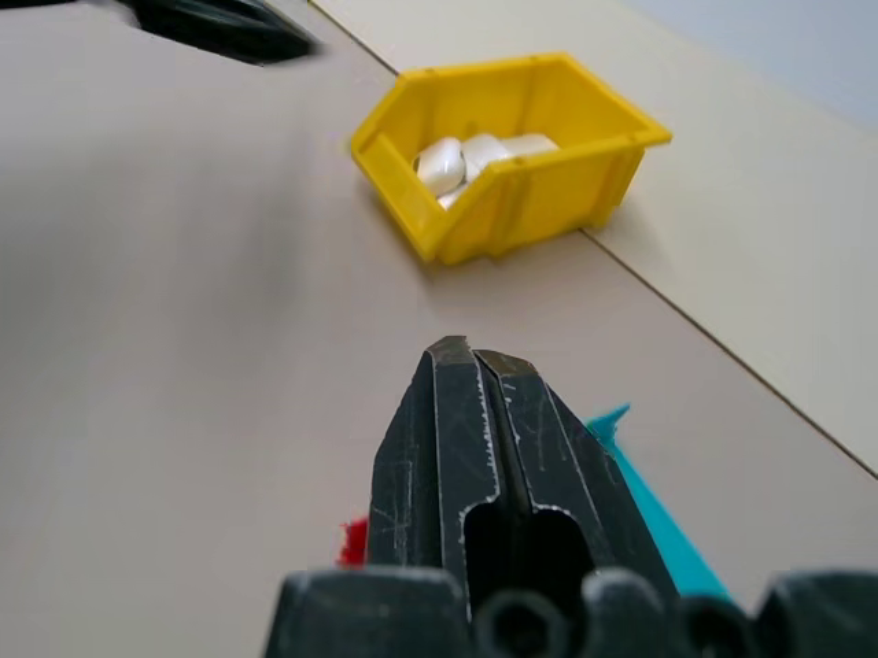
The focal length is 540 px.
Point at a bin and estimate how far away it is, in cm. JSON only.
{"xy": [528, 199], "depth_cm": 31.3}
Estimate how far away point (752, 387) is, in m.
0.311
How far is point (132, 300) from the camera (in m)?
0.288
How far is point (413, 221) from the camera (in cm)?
31.1
